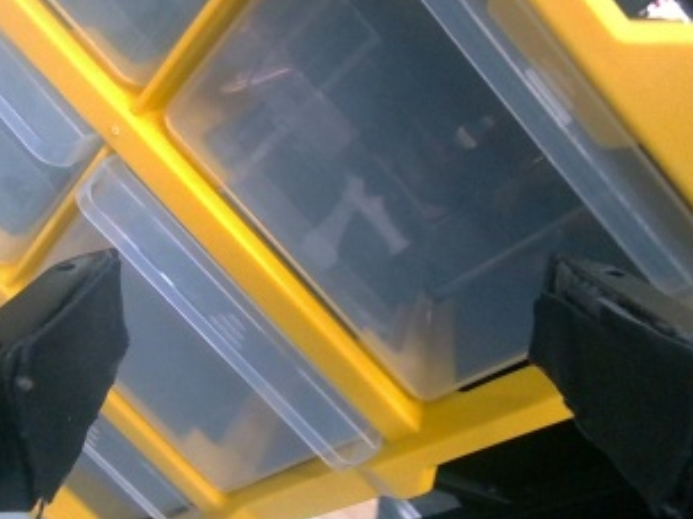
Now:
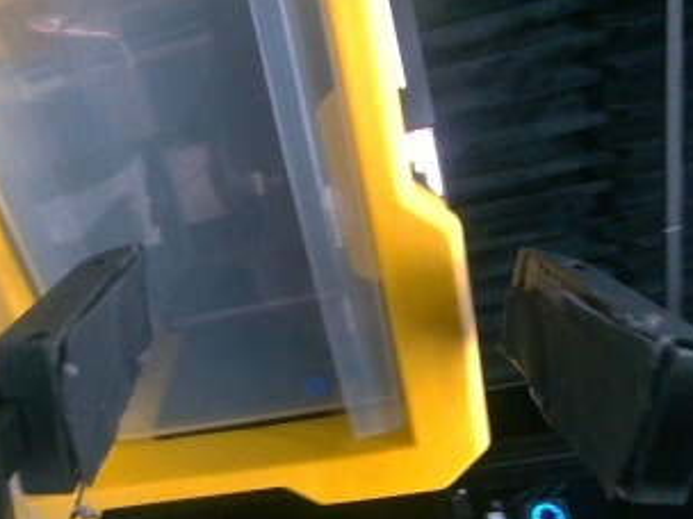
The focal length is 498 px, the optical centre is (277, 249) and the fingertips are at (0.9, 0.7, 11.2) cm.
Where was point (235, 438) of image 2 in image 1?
[533, 371]
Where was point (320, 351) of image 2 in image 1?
[606, 250]
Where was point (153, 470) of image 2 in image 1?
[467, 418]
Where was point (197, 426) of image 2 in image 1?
[493, 370]
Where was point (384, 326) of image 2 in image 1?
[669, 190]
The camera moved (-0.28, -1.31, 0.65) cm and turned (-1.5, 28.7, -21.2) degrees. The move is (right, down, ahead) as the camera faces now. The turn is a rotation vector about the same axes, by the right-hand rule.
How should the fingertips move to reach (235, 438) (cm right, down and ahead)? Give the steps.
Match in image 1: (533, 371)
Lens distortion: small
Without the rotation = (533, 371) rotated by (1.5, -28.7, 21.2) degrees = (217, 379)
Parallax in y = 379 − 438 = -59 px
Pixels from centre = 379 − 249 = 130 px
Depth = (focal length × move down − pixels from centre × move ahead) / parallax = (498 × (-1.31) − 130 × 0.65) / (-59) = (-652.38 − 84.5) / (-59) = -736.88 / (-59) = 12.5 cm
Right of the camera = (x − centre x) × depth / focal length = (235 − 277) × 12.5 / 498 = -1.1 cm
Down from the camera = (y − centre y) × depth / focal length = (438 − 249) × 12.5 / 498 = 4.7 cm
From the fingertips = (right, down, depth) − fingertips = (-1.1, 4.7, 12.5) − (0.9, 0.7, 11.2) = (-2.0, 4.0, 1.3) cm
Between the fingers? no
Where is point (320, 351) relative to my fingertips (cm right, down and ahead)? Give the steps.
Match in image 1: (606, 250)
Lens distortion: small
Without the rotation = (606, 250) rotated by (1.5, -28.7, 21.2) degrees = (307, 296)
Parallax in y = 296 − 351 = -55 px
Pixels from centre = 296 − 249 = 47 px
Depth = (focal length × move down − pixels from centre × move ahead) / parallax = (498 × (-1.31) − 47 × 0.65) / (-55) = (-652.38 − 30.55) / (-55) = -682.93 / (-55) = 12.4 cm
Right of the camera = (x − centre x) × depth / focal length = (320 − 277) × 12.4 / 498 = 1.1 cm
Down from the camera = (y − centre y) × depth / focal length = (351 − 249) × 12.4 / 498 = 2.5 cm
From the fingertips = (right, down, depth) − fingertips = (1.1, 2.5, 12.4) − (0.9, 0.7, 11.2) = (0.2, 1.8, 1.2) cm
Between the fingers? no
